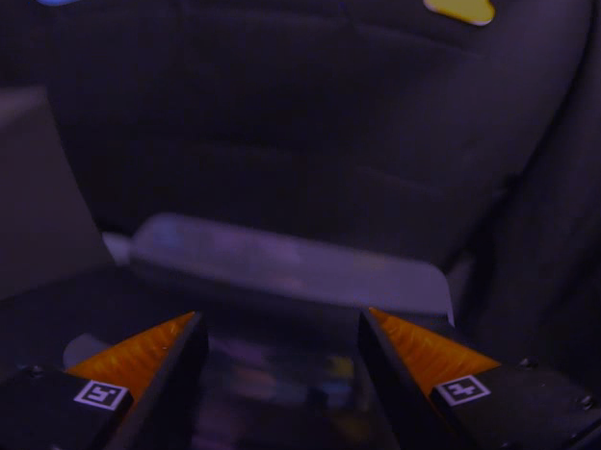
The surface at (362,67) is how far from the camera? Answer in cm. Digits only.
44.8
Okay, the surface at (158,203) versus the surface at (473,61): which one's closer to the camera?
surface at (473,61)
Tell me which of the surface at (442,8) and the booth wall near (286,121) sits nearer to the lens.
surface at (442,8)
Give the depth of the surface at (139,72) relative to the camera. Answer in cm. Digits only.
46.0
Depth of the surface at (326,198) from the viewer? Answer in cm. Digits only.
65.6
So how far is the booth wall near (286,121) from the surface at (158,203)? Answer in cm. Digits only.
38.1
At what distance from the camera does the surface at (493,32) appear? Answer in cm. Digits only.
36.4
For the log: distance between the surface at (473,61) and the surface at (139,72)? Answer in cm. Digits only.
60.6
